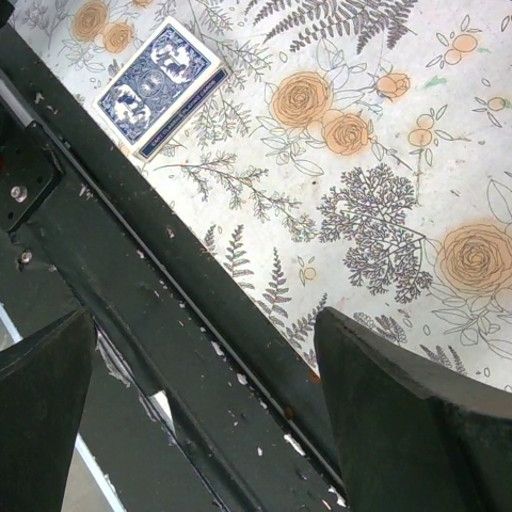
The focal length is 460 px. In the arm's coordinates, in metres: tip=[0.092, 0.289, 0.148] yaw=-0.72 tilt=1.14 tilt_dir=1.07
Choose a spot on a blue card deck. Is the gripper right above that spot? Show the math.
Blue card deck: pixel (165, 82)
Where the gripper would land: (308, 336)
Error right in the image ≈ -0.087 m
Error up in the image ≈ 0.180 m
Image right, in the arm's axes = (cos(yaw), sin(yaw)) = (cos(-0.72), sin(-0.72)) = (0.752, -0.659)
Image up, in the arm's axes = (-sin(yaw), cos(yaw)) = (0.659, 0.752)
Move = error right * image right + error up * image up = -0.087 * (0.752, -0.659) + 0.180 * (0.659, 0.752) = (0.053, 0.193) m
New position = tip + move = (0.092, 0.289) + (0.053, 0.193) = (0.145, 0.482) m
Length of the move = sqrt(0.053^2 + 0.193^2) = 0.200 m
Lined up (within 0.02 m)? 0.200 >= 0.02, so no
